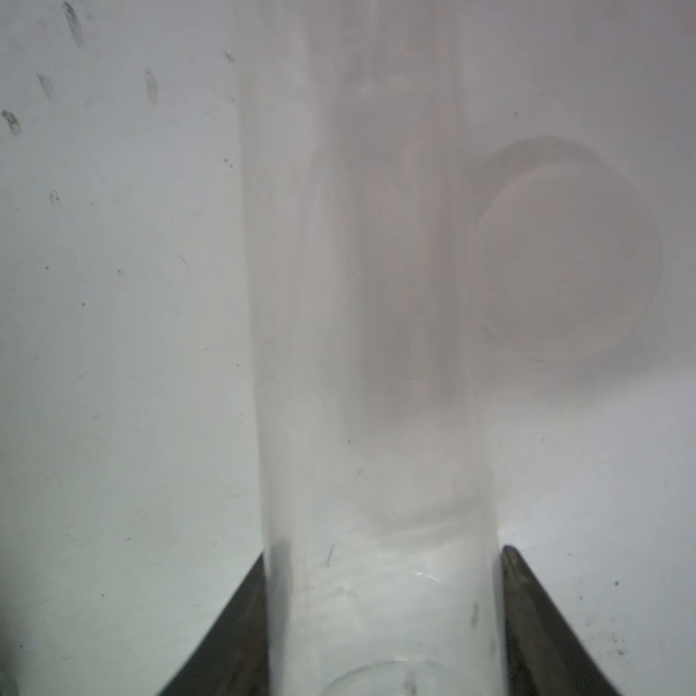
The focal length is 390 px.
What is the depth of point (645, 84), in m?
0.121
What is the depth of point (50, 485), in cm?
14.9
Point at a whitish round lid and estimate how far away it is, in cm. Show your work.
Location: (566, 259)
Edges: (473, 247), (662, 254)
Span in the image = sqrt((662 - 473)^2 + (254 - 247)^2) = 189 px
Actual span: about 6.0 cm
Distance from the camera = focal length * actual span / span in the image = 390 * 6.0 / 189 = 12.4 cm
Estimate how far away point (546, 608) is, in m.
0.073
